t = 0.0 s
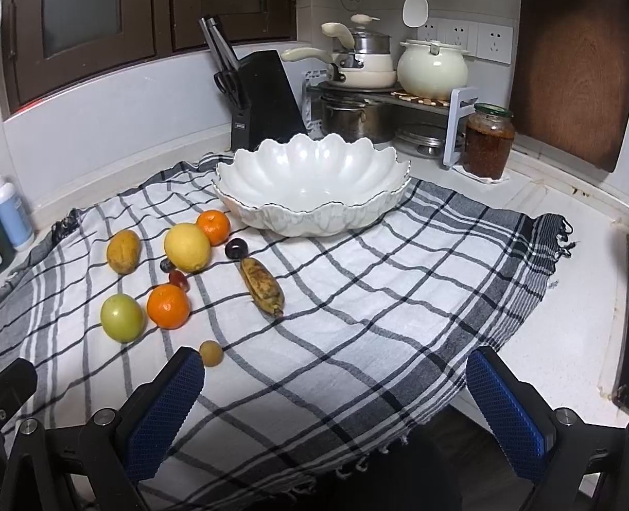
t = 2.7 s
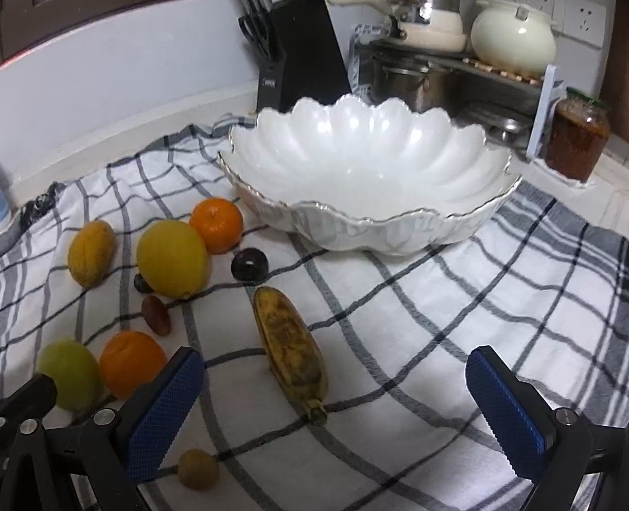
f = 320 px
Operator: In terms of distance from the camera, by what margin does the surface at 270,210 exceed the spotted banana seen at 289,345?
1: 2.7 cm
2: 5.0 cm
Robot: 2: 5.0 cm
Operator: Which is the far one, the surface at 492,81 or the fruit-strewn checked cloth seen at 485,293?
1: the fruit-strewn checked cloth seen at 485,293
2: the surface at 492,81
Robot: 2: the surface at 492,81
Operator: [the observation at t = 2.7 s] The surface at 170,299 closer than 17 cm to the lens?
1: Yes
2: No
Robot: 2: No
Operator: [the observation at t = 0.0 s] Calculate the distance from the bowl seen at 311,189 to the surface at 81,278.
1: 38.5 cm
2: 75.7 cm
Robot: 1: 38.5 cm
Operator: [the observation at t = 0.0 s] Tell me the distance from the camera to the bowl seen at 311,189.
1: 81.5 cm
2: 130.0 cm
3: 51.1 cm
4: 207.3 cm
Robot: 3: 51.1 cm
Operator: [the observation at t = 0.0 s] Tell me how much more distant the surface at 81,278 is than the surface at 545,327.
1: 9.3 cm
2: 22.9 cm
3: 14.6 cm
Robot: 1: 9.3 cm
